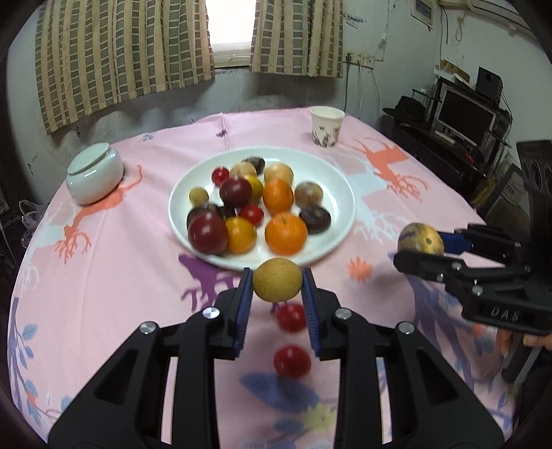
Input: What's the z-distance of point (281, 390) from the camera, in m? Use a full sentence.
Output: Seen from the camera, point (281, 390) lies at a depth of 0.140m.
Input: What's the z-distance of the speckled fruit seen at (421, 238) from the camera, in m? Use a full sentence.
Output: Seen from the camera, the speckled fruit seen at (421, 238) lies at a depth of 0.126m.
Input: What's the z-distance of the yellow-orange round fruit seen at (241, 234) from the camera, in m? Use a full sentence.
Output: Seen from the camera, the yellow-orange round fruit seen at (241, 234) lies at a depth of 0.218m.
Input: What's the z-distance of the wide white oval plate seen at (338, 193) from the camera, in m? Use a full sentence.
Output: Seen from the camera, the wide white oval plate seen at (338, 193) lies at a depth of 0.301m.
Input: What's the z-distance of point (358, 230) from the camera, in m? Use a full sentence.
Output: Seen from the camera, point (358, 230) lies at a depth of 0.274m.
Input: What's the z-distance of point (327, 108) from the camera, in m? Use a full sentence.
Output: Seen from the camera, point (327, 108) lies at a depth of 0.409m.
